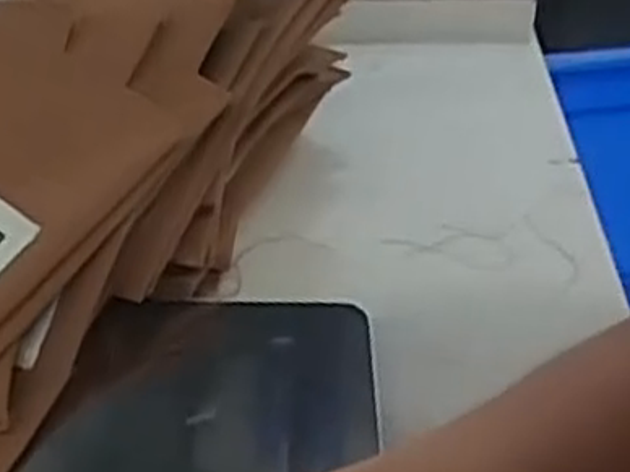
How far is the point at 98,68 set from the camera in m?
0.47

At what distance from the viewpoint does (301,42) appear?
519 millimetres

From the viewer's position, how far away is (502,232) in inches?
21.18

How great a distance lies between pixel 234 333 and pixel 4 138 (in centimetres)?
12.7

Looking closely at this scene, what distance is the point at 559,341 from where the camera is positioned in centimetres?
49.7

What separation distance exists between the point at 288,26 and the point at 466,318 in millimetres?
154

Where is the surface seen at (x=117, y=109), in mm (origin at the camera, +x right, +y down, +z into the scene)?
(-82, -53, 460)

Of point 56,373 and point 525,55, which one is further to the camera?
point 525,55

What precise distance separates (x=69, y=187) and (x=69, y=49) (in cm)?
6.9

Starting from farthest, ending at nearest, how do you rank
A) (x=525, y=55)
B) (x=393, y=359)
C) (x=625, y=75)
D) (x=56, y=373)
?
1. (x=625, y=75)
2. (x=525, y=55)
3. (x=393, y=359)
4. (x=56, y=373)

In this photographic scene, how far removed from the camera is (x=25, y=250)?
430 millimetres

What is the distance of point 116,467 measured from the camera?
1.479 feet

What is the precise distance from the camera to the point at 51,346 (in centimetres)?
43.0

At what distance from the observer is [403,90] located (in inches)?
24.78

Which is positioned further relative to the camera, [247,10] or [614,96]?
[614,96]

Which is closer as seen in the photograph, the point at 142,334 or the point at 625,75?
the point at 142,334

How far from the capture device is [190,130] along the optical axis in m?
0.45

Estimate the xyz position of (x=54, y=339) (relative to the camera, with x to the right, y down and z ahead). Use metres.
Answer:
(-0.101, 0.041, 0.430)

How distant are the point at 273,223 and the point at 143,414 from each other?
123 millimetres

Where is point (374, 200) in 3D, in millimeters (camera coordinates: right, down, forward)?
(28, -17, 550)

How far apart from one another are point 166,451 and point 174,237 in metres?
0.09

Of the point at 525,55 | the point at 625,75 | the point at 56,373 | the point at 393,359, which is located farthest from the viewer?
the point at 625,75

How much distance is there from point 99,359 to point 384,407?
12.1 centimetres
